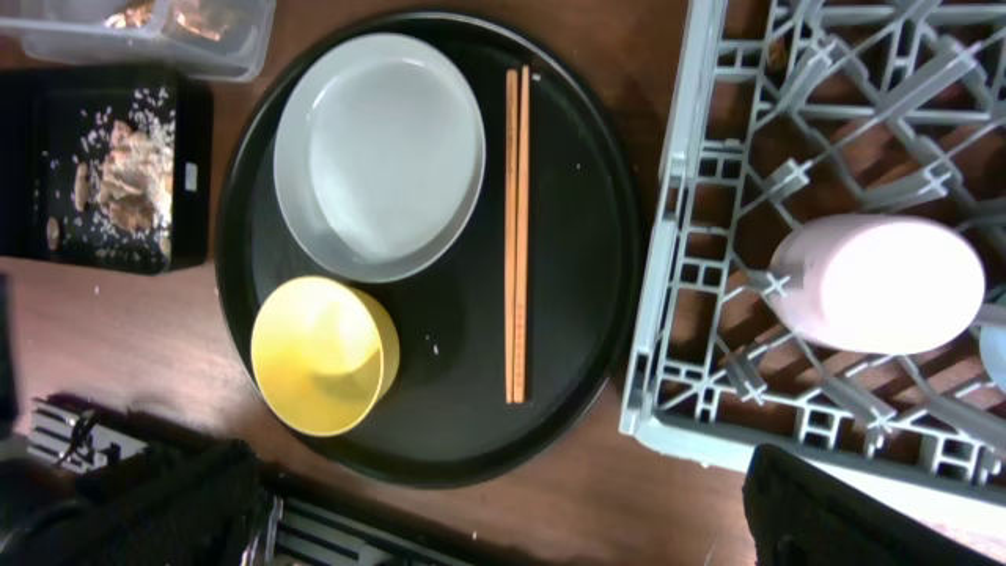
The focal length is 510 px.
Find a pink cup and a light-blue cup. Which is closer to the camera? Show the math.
Pink cup: pixel (881, 283), depth ~ 21.4 cm
Light-blue cup: pixel (994, 354), depth ~ 26.3 cm
Compare the depths: 21.4 < 26.3
Answer: pink cup
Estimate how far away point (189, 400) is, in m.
0.49
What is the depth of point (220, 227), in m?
0.45
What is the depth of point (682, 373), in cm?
32.7
